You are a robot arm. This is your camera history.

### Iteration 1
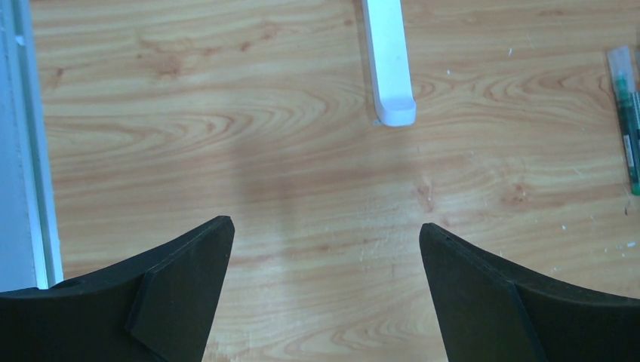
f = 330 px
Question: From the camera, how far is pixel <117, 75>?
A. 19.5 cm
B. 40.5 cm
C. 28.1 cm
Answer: C. 28.1 cm


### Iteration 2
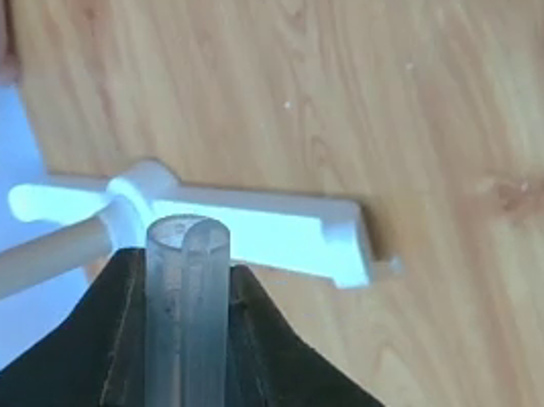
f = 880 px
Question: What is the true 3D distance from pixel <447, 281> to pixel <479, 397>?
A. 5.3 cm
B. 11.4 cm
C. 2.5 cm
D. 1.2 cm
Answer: A. 5.3 cm

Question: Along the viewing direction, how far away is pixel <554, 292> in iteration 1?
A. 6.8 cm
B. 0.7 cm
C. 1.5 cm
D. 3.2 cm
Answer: A. 6.8 cm


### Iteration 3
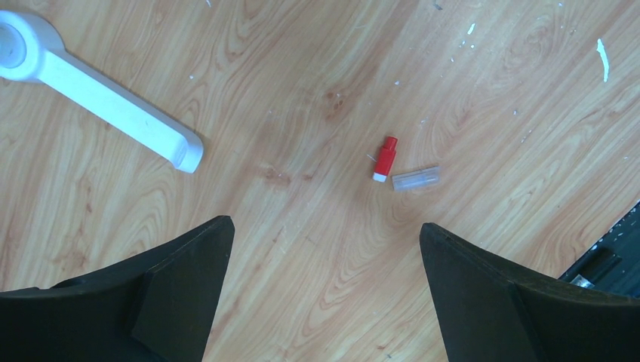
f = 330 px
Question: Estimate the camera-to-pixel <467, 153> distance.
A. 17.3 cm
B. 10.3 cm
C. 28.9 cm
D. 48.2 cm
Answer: C. 28.9 cm

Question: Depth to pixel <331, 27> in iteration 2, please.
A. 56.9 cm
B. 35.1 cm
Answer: B. 35.1 cm

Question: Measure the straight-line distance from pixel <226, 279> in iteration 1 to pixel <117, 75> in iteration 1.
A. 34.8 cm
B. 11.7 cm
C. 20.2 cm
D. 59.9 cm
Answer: C. 20.2 cm

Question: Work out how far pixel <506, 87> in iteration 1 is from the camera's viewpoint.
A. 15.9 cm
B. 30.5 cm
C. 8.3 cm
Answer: B. 30.5 cm

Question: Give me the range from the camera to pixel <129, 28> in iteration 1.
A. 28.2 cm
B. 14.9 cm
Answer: A. 28.2 cm

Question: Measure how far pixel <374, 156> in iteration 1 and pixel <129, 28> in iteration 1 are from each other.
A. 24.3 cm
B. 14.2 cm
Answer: A. 24.3 cm

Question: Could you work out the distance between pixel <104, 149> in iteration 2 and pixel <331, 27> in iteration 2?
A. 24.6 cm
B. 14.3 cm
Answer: A. 24.6 cm

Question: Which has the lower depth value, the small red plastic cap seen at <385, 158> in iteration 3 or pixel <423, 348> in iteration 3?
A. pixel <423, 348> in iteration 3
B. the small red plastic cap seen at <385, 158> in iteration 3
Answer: B. the small red plastic cap seen at <385, 158> in iteration 3

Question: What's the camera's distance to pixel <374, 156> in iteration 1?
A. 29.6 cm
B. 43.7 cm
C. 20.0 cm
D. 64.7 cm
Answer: A. 29.6 cm

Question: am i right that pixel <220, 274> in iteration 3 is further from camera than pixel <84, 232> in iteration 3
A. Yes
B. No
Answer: B. No

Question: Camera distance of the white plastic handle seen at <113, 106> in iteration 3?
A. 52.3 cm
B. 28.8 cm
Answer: B. 28.8 cm

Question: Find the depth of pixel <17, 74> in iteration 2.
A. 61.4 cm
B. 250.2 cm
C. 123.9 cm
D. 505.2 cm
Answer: A. 61.4 cm

